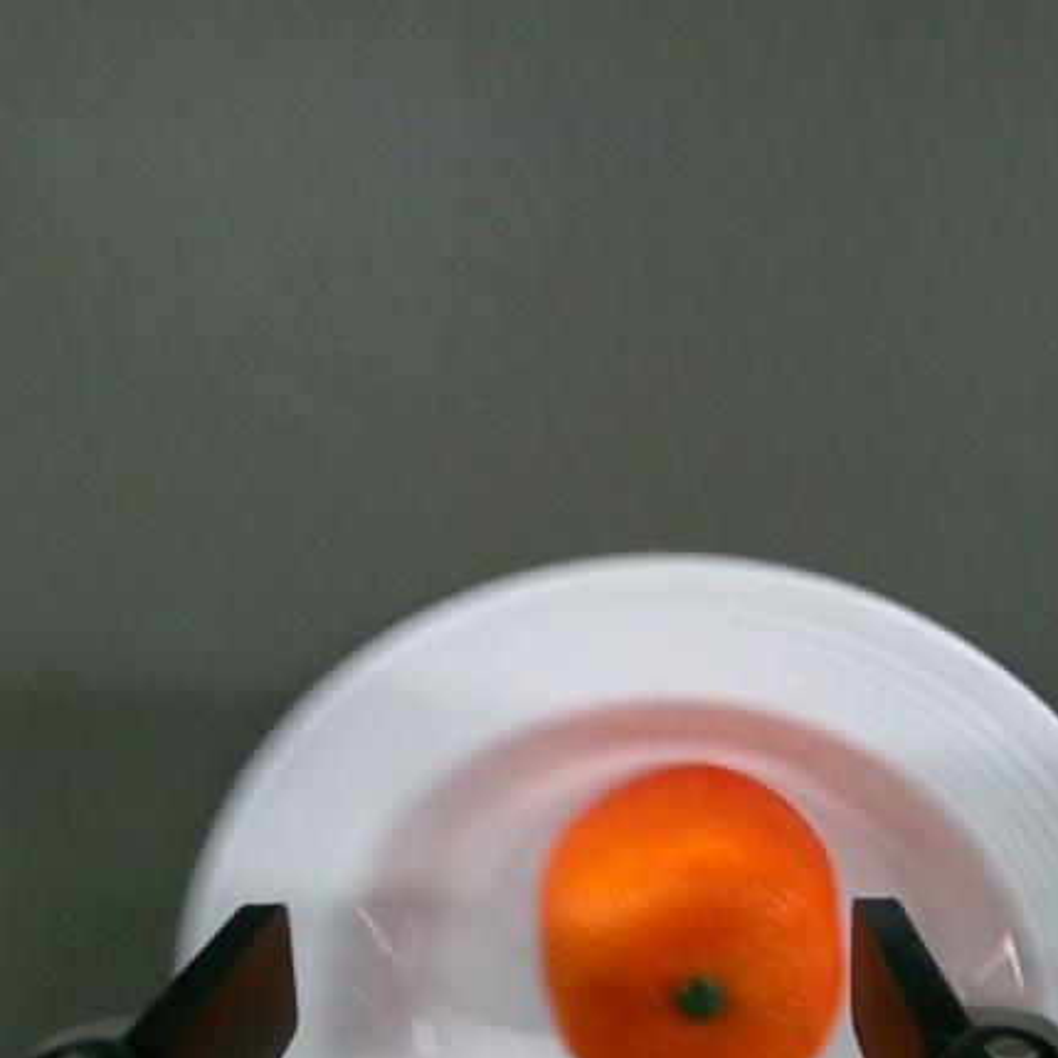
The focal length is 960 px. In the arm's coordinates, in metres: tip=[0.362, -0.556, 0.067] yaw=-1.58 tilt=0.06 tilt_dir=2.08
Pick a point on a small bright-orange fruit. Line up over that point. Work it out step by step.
Small bright-orange fruit: pixel (691, 933)
Going straight down, the gripper lands at: (587, 918)
Gap right in the picture ≈ 0.020 m
Gap up in the picture ≈ -0.001 m
Picture right, in the arm's axes = (cos(yaw), sin(yaw)) = (cos(-1.58), sin(-1.58)) = (-0.009, -1.000)
Picture up, in the arm's axes = (-sin(yaw), cos(yaw)) = (1.000, -0.009)
Move = gap right * picture right + gap up * picture up = 0.020 * (-0.009, -1.000) + (-0.001) * (1.000, -0.009) = (-0.001, -0.020) m
Target = tip + move = (0.362, -0.556) + (-0.001, -0.020) = (0.361, -0.576) m
Distance to move = sqrt((-0.001)^2 + (-0.020)^2) = 0.02002 m
Lined up before the move (within 0.02 m)? 0.02002 >= 0.02, so no
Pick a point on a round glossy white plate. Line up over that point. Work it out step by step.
Round glossy white plate: pixel (1024, 765)
Going straight down, the gripper lands at: (587, 918)
Gap right in the picture ≈ 0.089 m
Gap up in the picture ≈ 0.023 m
Picture right, in the arm's axes = (cos(yaw), sin(yaw)) = (cos(-1.58), sin(-1.58)) = (-0.009, -1.000)
Picture up, in the arm's axes = (-sin(yaw), cos(yaw)) = (1.000, -0.009)
Move = gap right * picture right + gap up * picture up = 0.089 * (-0.009, -1.000) + 0.023 * (1.000, -0.009) = (0.022, -0.089) m
Target = tip + move = (0.362, -0.556) + (0.022, -0.089) = (0.384, -0.645) m
Distance to move = sqrt(0.022^2 + (-0.089)^2) = 0.092 m
Lined up before the move (within 0.02 m)? 0.092 >= 0.02, so no
